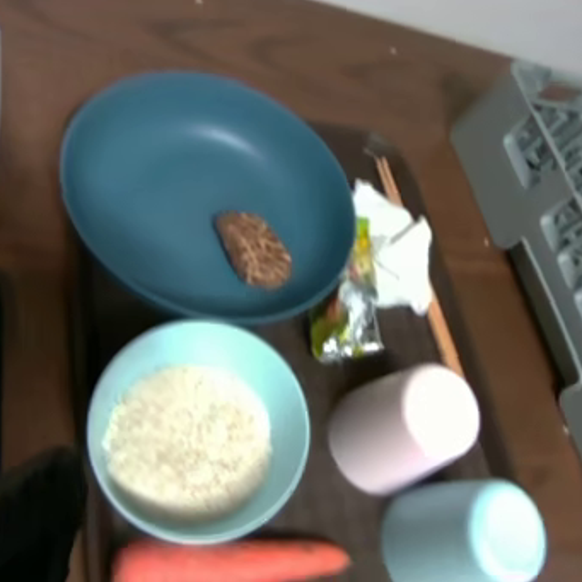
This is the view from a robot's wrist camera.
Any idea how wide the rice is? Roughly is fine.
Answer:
0.09 m
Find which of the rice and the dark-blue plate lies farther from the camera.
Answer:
the dark-blue plate
